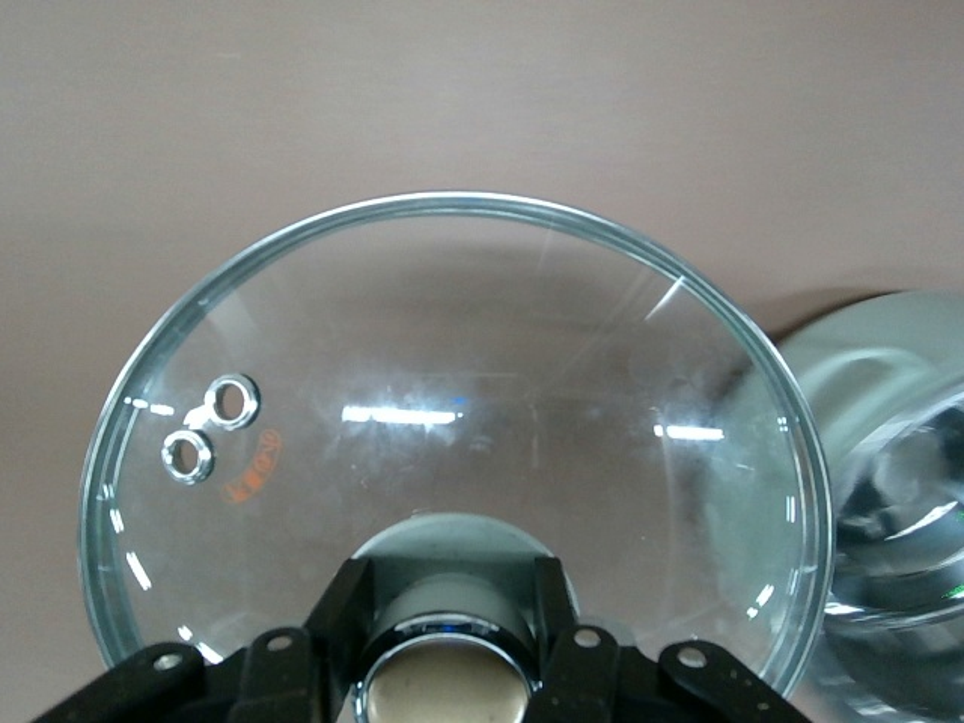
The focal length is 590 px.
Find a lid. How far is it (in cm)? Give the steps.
Pixel: (256, 399)
Edge pixels: (100, 419), (816, 448)
Size in pixels = sqrt((816 - 100)**2 + (448 - 419)**2) = 717 px
Actual size ~ 23.4 cm
Distance = focal length * actual size / size in pixels = 590 * 23.4 / 717 = 19.3 cm
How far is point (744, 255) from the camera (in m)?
0.370
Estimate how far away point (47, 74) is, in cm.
34.5
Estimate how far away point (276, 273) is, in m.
0.193
